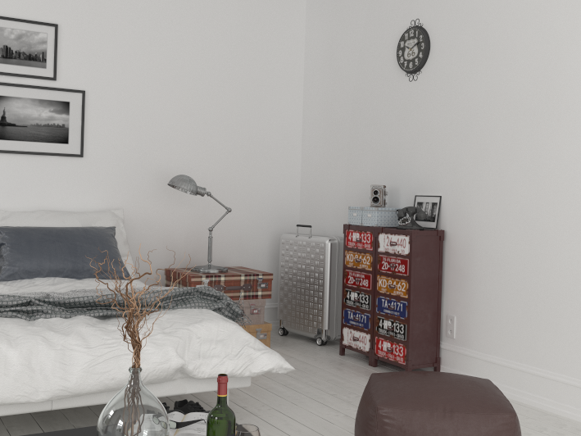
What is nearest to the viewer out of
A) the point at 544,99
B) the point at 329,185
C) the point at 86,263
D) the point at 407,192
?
the point at 544,99

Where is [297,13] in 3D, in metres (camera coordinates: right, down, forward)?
(0.06, -1.75, 6.17)

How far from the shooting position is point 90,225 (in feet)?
16.5

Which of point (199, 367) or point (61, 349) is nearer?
point (61, 349)

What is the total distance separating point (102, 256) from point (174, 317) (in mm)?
1455

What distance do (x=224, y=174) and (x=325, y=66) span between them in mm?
1208

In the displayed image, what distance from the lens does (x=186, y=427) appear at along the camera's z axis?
7.89 ft

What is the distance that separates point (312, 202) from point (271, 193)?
1.16 feet

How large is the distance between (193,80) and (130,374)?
3.89 meters

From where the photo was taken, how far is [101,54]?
210 inches

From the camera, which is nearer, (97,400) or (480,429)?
(480,429)

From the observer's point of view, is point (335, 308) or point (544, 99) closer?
point (544, 99)

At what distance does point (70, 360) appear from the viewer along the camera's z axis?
118 inches

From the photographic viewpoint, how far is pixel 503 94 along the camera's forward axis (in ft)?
14.1

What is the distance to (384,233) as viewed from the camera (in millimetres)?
4795

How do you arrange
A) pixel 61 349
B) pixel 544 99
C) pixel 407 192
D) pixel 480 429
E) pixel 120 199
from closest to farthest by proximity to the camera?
pixel 480 429 → pixel 61 349 → pixel 544 99 → pixel 407 192 → pixel 120 199

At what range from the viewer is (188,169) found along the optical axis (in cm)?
572

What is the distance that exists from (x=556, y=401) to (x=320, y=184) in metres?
2.66

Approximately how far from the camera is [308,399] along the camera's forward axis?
13.3 ft

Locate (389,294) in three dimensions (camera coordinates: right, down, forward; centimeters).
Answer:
(67, 52, 494)

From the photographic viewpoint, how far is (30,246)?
4.54m

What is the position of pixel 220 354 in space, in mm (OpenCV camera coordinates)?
(-320, 617, 3307)

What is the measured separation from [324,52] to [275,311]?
2.19 m
